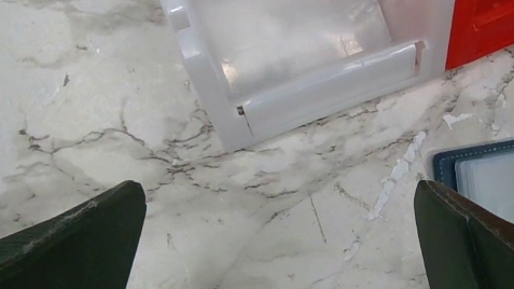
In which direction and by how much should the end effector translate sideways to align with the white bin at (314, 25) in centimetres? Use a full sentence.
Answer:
To be in line with the white bin, the fingertips should slide 1.4 centimetres right.
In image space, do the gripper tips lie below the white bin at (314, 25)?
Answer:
Yes.
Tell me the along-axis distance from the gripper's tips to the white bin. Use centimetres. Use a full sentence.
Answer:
Projected onto the approach axis, the distance from the fingertips to the white bin comes to 13.4 centimetres.
